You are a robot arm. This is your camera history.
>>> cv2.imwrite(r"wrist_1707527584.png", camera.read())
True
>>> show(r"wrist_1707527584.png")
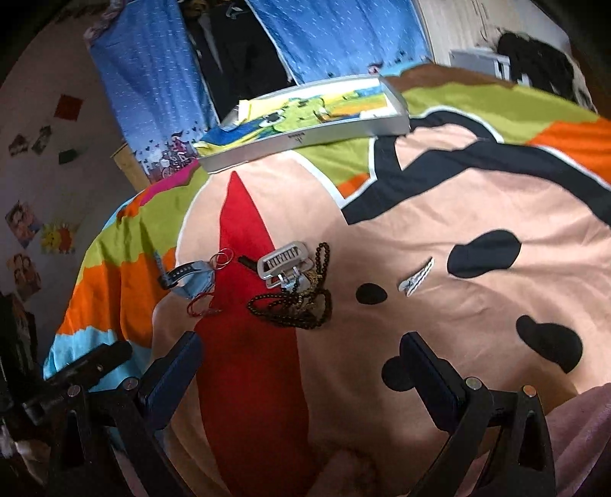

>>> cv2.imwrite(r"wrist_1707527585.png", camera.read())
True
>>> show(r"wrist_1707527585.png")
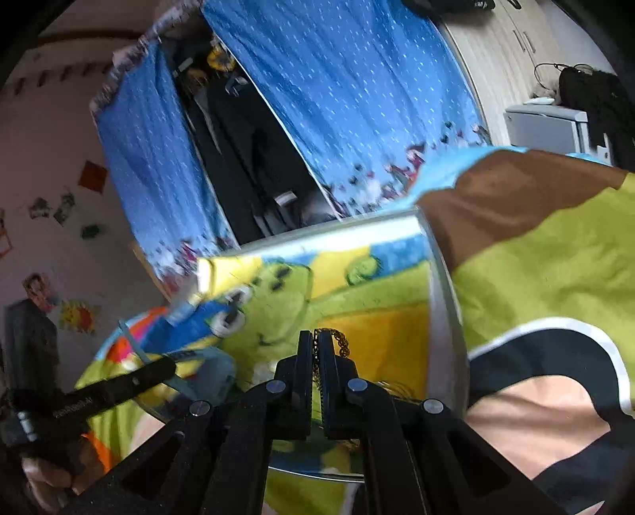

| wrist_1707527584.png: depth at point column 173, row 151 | 1.059m |
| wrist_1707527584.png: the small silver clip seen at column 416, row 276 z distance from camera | 0.214m |
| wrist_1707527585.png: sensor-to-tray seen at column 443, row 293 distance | 0.167m |
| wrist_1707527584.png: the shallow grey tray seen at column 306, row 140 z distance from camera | 0.305m |
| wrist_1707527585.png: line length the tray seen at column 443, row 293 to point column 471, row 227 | 0.108m |
